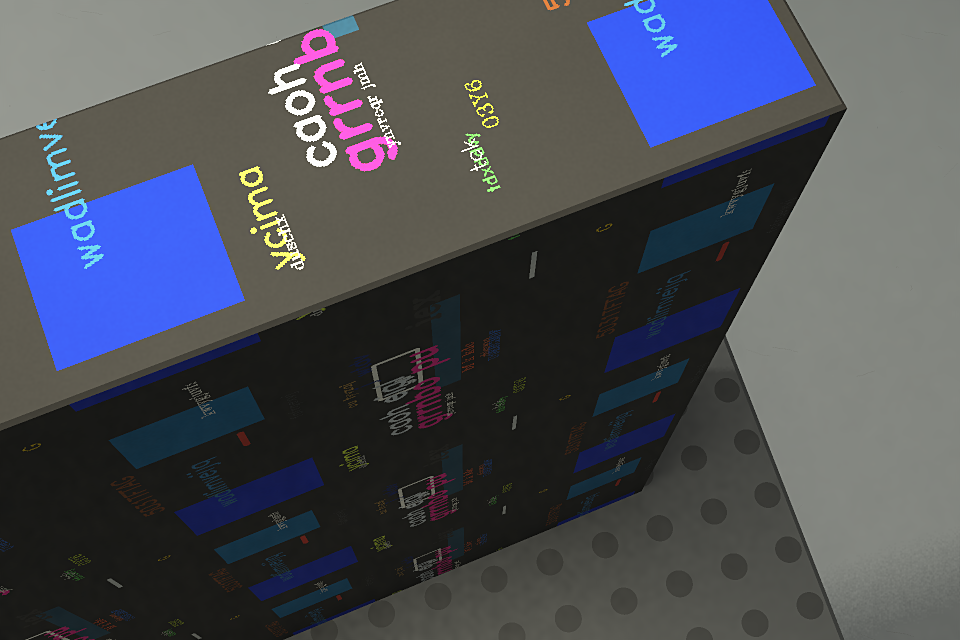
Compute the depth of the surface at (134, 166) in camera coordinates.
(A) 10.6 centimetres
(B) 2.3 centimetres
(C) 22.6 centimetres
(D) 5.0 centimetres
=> (C) 22.6 centimetres
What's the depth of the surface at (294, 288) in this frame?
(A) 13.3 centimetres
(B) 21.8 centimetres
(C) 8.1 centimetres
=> (B) 21.8 centimetres
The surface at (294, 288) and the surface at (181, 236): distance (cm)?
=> 2.1 centimetres
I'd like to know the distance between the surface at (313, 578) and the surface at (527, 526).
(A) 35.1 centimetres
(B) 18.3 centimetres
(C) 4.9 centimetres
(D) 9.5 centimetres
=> (D) 9.5 centimetres
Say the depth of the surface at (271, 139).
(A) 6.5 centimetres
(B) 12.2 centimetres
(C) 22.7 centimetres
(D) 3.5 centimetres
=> (C) 22.7 centimetres
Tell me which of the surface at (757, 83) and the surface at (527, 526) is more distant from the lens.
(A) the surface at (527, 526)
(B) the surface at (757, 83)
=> (A) the surface at (527, 526)
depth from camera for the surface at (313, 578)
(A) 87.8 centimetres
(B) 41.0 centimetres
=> (B) 41.0 centimetres
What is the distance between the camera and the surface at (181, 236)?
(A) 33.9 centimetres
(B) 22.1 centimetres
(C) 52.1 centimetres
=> (B) 22.1 centimetres
